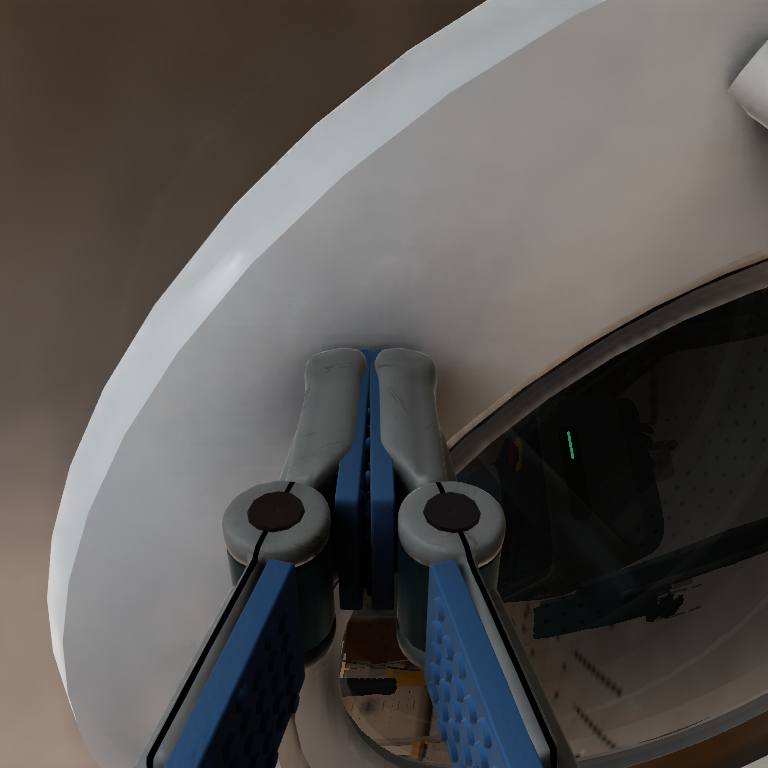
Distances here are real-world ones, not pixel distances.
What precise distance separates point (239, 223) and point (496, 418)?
2.79 inches

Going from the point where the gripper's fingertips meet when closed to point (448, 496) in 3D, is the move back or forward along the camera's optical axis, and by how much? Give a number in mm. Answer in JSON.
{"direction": "back", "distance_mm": 34}

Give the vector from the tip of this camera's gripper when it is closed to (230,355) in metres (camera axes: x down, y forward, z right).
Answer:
(-0.016, 0.008, -0.028)

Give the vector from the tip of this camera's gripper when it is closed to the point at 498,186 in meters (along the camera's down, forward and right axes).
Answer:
(-0.046, -0.004, 0.023)

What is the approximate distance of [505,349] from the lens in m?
0.149

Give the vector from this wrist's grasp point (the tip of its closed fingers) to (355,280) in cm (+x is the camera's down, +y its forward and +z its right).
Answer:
(-3.0, 0.1, -0.3)

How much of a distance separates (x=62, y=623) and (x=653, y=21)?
18.9cm

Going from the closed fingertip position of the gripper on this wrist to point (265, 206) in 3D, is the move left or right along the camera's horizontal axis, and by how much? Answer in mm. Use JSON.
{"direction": "left", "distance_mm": 20}

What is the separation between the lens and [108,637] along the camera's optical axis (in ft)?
0.602

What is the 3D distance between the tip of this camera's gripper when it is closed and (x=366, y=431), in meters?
0.015

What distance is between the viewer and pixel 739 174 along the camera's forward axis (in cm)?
13.8

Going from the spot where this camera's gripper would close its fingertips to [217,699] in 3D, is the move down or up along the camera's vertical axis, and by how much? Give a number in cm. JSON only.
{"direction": "down", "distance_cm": 2.3}

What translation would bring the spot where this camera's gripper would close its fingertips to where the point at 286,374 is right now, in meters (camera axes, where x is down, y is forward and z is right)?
(-0.012, 0.009, -0.017)

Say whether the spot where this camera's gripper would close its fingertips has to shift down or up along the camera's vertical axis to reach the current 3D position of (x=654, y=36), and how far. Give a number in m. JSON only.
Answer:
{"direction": "up", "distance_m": 0.071}

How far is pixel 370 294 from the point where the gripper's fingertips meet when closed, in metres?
0.028

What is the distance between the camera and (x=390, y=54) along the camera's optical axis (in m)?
0.248

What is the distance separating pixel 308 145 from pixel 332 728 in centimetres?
18.8

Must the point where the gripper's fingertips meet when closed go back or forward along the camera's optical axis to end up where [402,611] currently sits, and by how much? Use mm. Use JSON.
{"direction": "back", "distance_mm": 29}

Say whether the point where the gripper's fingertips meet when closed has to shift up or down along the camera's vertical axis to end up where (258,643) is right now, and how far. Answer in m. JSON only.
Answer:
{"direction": "down", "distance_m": 0.019}

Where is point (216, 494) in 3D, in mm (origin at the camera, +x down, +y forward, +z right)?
(24, 157, -36)
